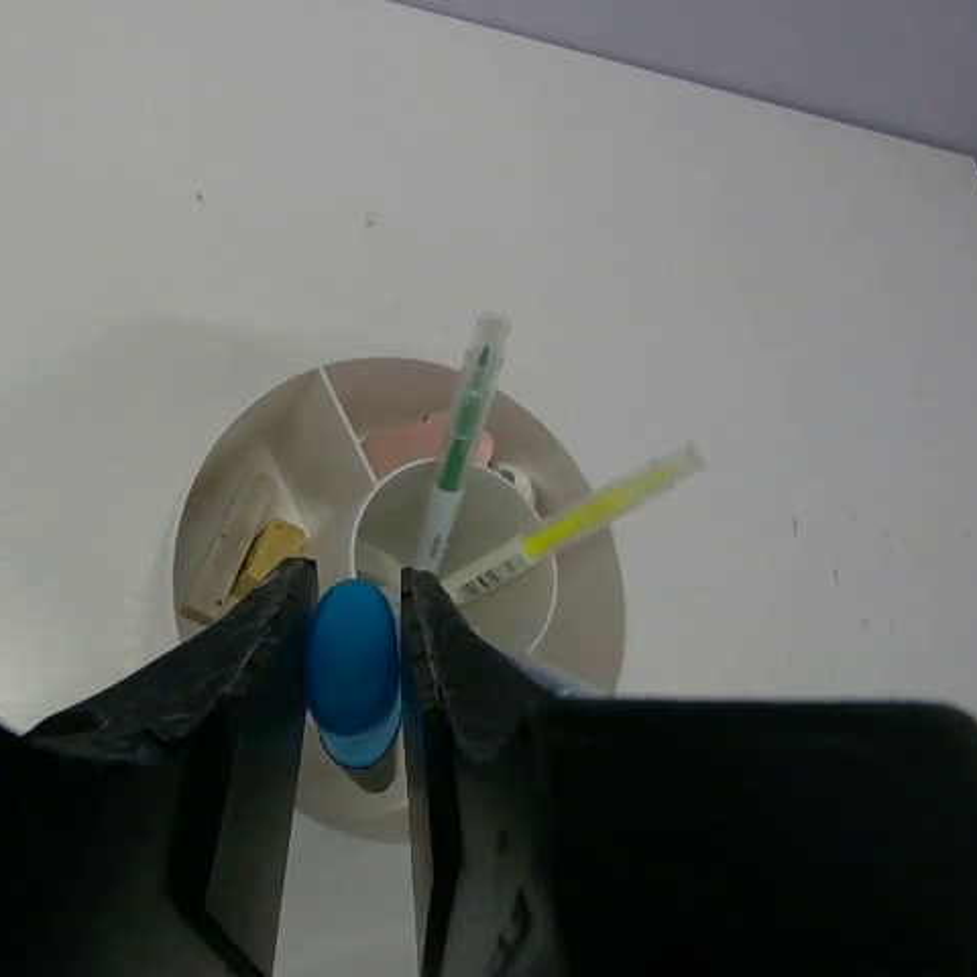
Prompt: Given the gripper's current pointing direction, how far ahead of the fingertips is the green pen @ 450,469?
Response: 61 mm

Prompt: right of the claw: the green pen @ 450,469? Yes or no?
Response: yes

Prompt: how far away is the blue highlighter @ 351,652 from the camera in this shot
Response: 140 mm

